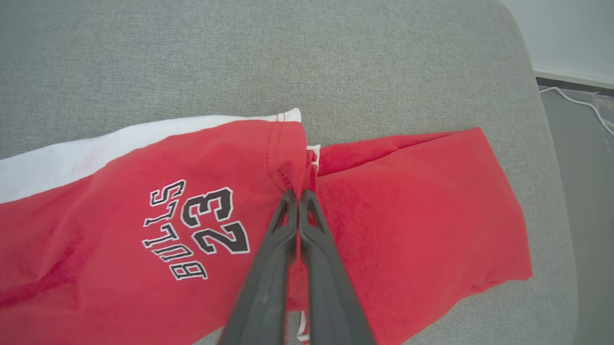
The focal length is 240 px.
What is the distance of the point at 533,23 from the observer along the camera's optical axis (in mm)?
487

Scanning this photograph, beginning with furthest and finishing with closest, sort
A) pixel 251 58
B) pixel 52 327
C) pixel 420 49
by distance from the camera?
pixel 420 49 > pixel 251 58 > pixel 52 327

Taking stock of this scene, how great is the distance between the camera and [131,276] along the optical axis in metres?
0.137

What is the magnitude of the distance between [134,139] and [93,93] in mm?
65

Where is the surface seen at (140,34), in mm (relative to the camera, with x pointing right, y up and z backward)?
(-155, 128, -213)

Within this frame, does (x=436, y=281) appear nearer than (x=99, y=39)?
Yes

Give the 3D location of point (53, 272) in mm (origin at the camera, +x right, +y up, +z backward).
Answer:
(-168, -67, -146)

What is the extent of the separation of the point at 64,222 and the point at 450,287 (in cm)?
27.4

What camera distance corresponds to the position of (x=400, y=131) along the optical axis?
0.742 ft

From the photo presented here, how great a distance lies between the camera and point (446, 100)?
0.246m

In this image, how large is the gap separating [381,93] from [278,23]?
0.411ft

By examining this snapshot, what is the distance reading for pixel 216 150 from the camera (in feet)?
0.403

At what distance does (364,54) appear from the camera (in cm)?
24.2

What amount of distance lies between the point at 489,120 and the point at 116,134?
0.356m

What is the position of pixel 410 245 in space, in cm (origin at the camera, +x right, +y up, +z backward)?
(7.6, -5.5, -17.2)

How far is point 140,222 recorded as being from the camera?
0.133m

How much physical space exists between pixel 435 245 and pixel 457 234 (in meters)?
0.021

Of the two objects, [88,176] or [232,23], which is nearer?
[88,176]

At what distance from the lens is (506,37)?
0.971ft

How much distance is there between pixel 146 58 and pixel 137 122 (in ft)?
0.204

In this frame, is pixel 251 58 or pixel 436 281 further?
pixel 251 58

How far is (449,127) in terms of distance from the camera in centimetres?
23.8

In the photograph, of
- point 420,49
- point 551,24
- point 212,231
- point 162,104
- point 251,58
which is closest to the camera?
point 212,231
